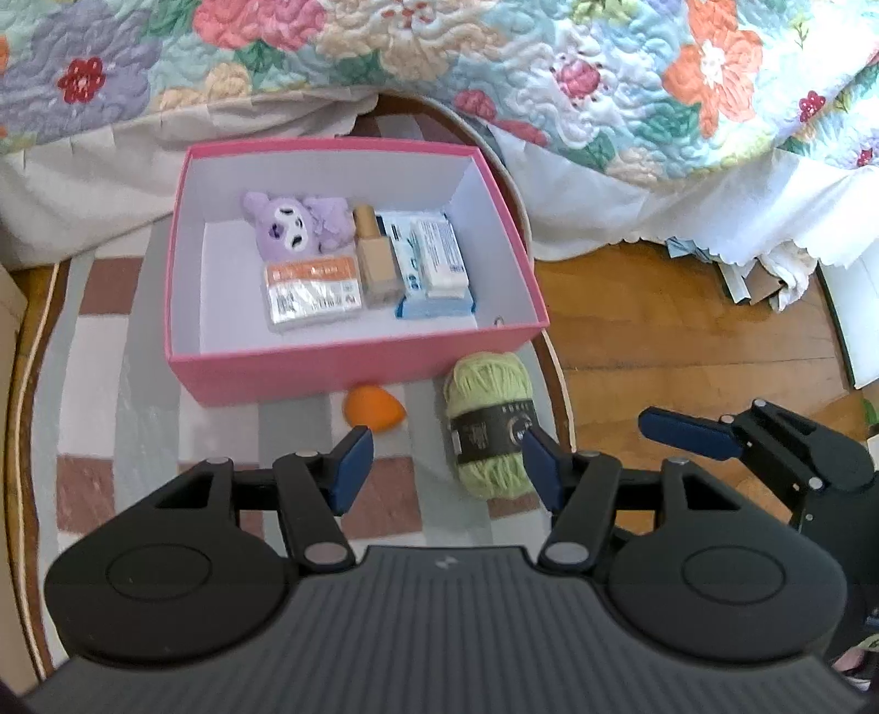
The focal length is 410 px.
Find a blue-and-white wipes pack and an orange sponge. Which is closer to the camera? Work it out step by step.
Blue-and-white wipes pack: pixel (434, 264), depth ≈ 38.7 cm
Orange sponge: pixel (374, 412), depth ≈ 31.8 cm
Depths: 31.8 < 38.7
Answer: orange sponge
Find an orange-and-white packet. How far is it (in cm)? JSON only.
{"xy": [313, 294], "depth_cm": 33.4}
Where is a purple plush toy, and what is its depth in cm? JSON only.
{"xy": [291, 226], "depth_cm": 35.1}
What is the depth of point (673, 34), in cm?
22.3
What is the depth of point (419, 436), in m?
0.355
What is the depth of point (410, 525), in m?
0.317
